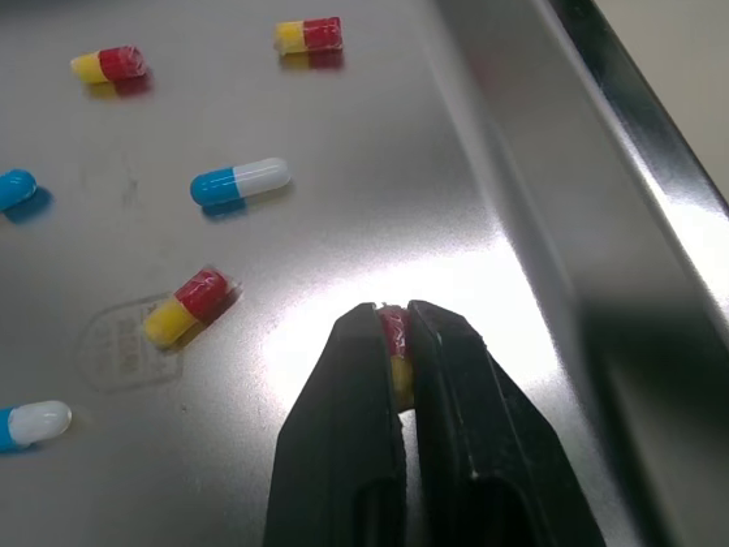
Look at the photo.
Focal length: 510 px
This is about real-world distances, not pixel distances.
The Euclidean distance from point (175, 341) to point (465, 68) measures nine centimetres.
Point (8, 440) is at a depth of ten centimetres.
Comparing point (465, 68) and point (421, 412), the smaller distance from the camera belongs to point (421, 412).
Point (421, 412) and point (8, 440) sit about eight centimetres from each other.
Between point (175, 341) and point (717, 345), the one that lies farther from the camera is point (175, 341).
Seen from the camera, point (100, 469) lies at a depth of ten centimetres.
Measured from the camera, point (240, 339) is eleven centimetres away.
